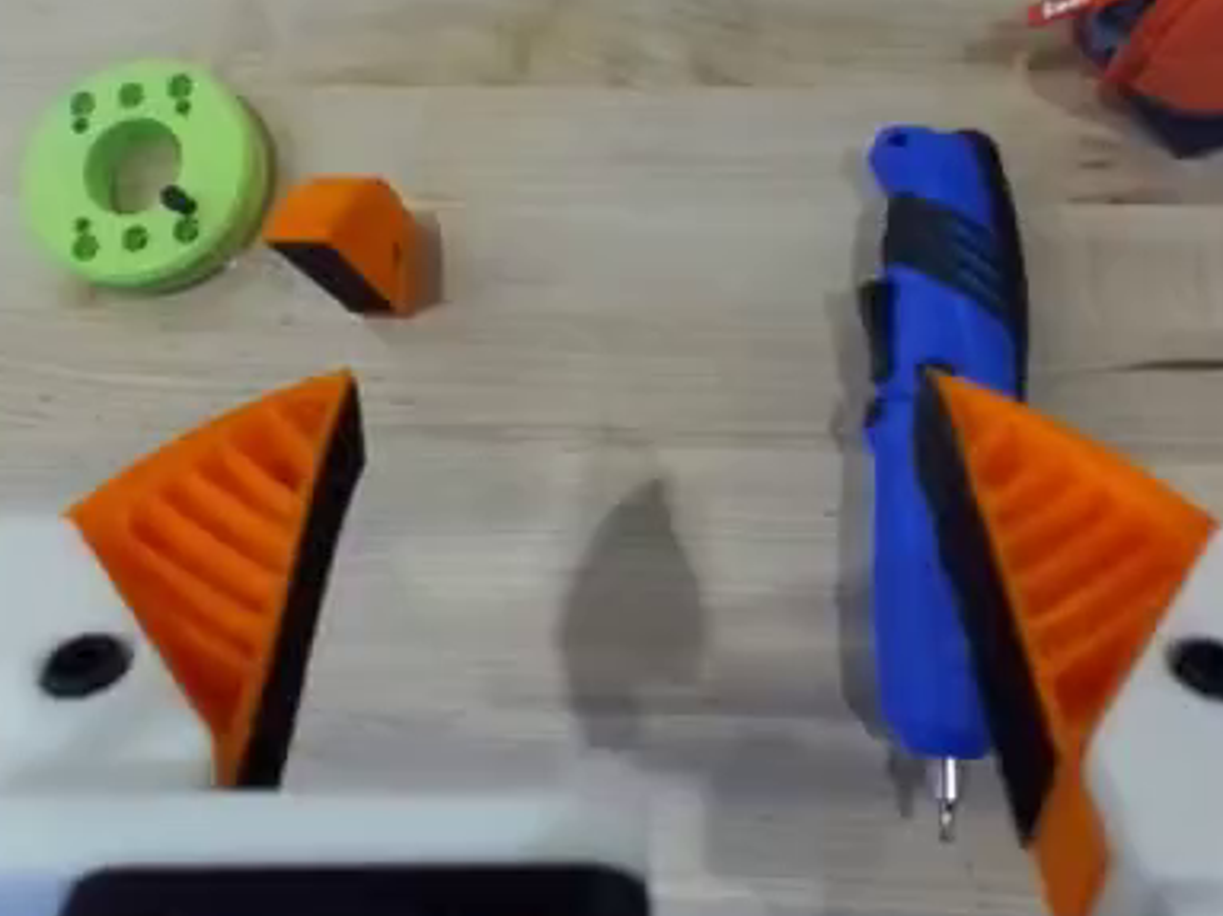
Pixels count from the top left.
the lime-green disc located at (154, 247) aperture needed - 90 millimeters
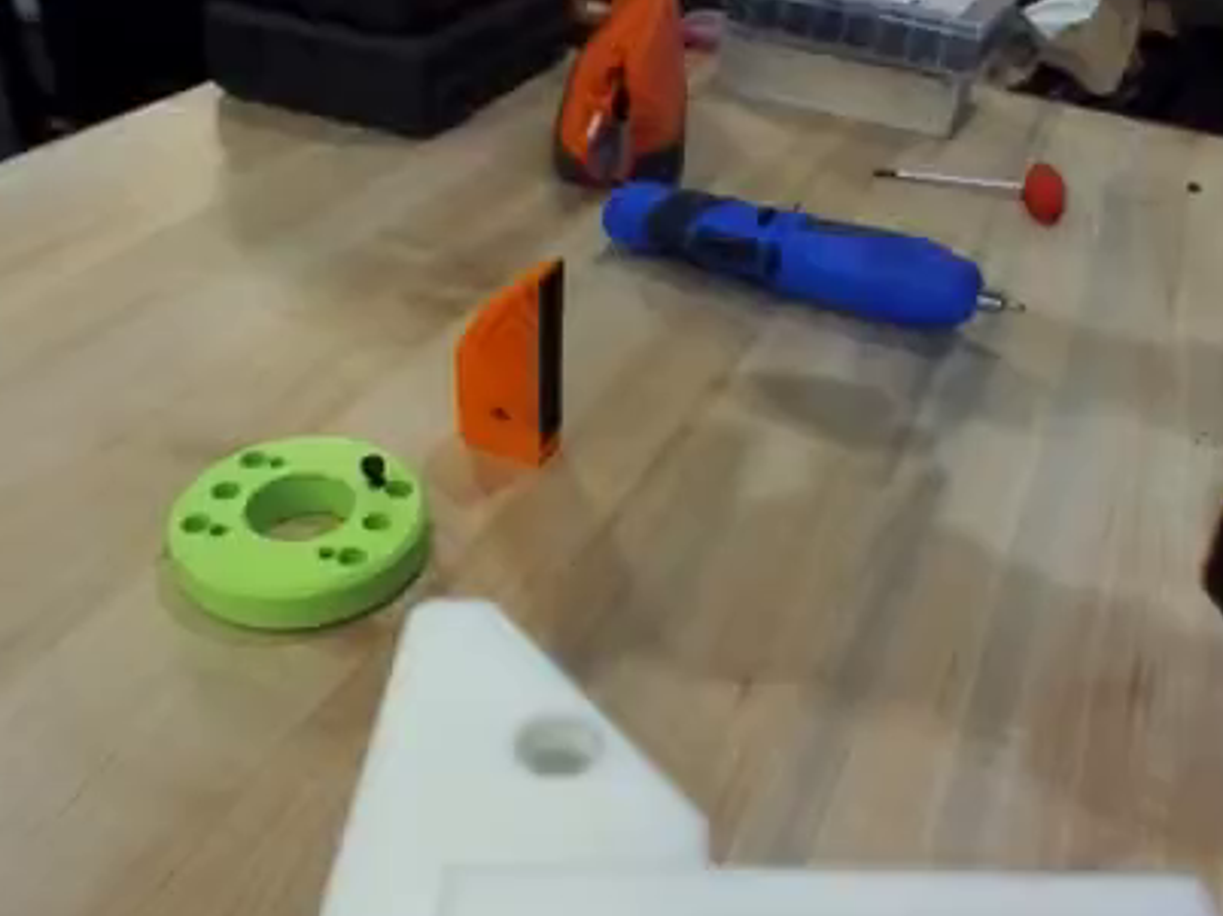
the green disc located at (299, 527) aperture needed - 87 millimeters
